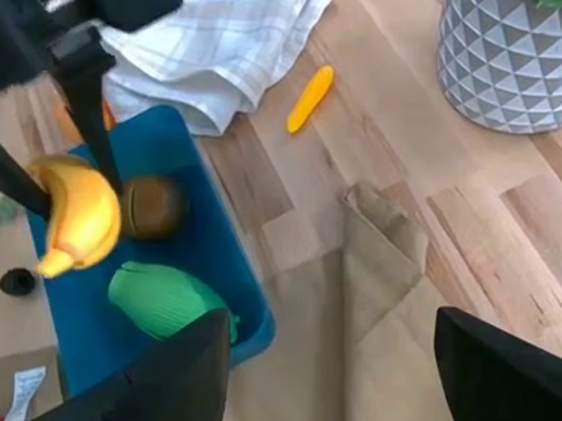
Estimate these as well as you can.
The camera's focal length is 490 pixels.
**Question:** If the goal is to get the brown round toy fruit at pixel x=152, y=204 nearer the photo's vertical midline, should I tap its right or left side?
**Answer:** Left

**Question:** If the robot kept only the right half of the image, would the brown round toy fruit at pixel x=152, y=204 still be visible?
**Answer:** No

